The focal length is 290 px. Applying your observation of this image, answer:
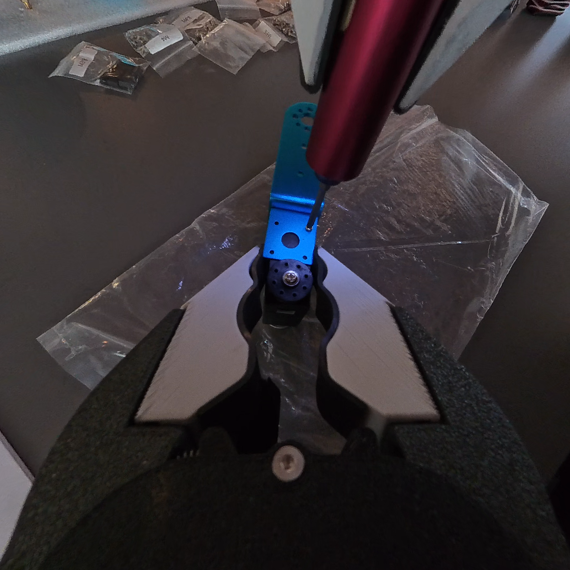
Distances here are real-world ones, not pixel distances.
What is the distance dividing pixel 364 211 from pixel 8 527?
239mm

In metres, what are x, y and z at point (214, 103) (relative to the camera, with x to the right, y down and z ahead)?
(-0.054, -0.142, 0.222)

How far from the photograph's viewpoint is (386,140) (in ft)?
0.743

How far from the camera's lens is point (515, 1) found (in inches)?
12.10

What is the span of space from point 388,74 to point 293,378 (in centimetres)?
13.5

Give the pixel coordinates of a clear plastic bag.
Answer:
(413, 231)

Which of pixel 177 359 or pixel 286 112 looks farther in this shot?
pixel 286 112

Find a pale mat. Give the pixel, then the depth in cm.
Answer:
(43, 9), 23.3 cm

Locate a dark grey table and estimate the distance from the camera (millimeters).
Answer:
(98,176), 187 millimeters

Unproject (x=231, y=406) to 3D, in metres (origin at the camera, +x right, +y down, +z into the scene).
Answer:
(-0.012, 0.029, 0.069)

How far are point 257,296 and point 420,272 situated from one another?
0.421ft

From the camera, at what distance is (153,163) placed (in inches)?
7.70

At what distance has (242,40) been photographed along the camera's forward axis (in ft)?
0.813

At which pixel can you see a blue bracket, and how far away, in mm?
(293, 194), 132 mm

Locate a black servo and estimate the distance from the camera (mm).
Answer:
[285, 291], 120 mm

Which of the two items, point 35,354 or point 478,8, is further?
point 35,354

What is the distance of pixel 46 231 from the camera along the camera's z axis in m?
0.171

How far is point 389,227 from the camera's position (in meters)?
0.196

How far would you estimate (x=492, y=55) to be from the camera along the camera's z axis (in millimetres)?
289

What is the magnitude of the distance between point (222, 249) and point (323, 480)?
5.76 inches

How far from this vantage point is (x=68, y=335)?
0.498 feet
